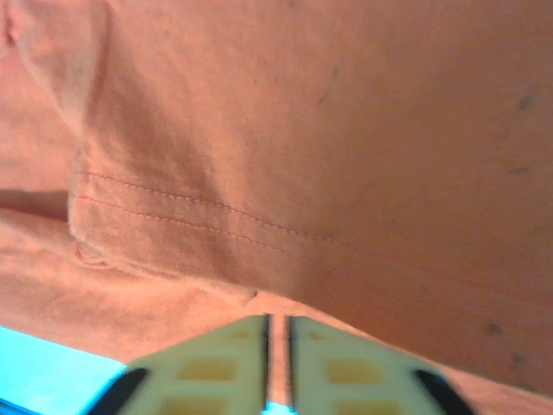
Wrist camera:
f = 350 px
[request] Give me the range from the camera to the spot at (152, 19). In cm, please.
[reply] 10.0 cm
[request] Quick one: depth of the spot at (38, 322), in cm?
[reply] 19.0 cm
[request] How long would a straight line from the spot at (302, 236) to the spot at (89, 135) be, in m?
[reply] 0.071 m
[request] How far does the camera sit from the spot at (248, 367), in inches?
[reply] 2.5 in
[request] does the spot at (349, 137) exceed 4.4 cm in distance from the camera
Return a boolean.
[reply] true
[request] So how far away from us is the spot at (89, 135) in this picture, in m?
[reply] 0.103 m
